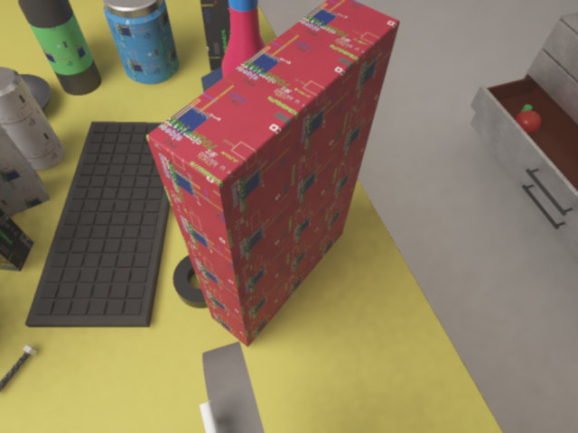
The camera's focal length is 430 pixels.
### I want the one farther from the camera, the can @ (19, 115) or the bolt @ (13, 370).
The can

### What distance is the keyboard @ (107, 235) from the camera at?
0.515 m

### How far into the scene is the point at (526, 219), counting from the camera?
1.444 m

